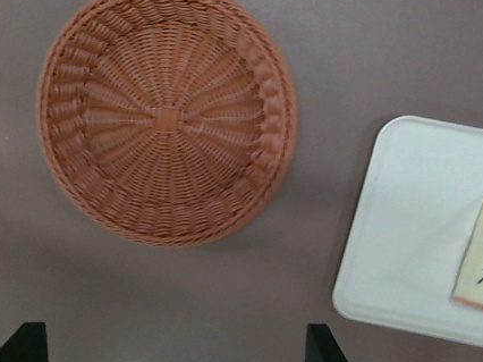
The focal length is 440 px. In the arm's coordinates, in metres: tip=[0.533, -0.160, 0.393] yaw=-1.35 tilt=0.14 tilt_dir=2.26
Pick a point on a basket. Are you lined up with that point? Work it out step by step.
Basket: pixel (168, 114)
Where the gripper would land: (238, 161)
Offset right in the image ≈ -0.084 m
Offset up in the image ≈ 0.057 m
Image right, in the arm's axes = (cos(yaw), sin(yaw)) = (cos(-1.35), sin(-1.35)) = (0.219, -0.976)
Image up, in the arm's axes = (-sin(yaw), cos(yaw)) = (0.976, 0.219)
Move = offset right · image right + offset up · image up = -0.084 · (0.219, -0.976) + 0.057 · (0.976, 0.219) = (0.037, 0.094) m
New position = tip + move = (0.533, -0.160) + (0.037, 0.094) = (0.570, -0.066) m
Distance to move = √(0.037² + 0.094²) = 0.101 m
Lined up (within 0.02 m)? 0.101 ≥ 0.02, so no
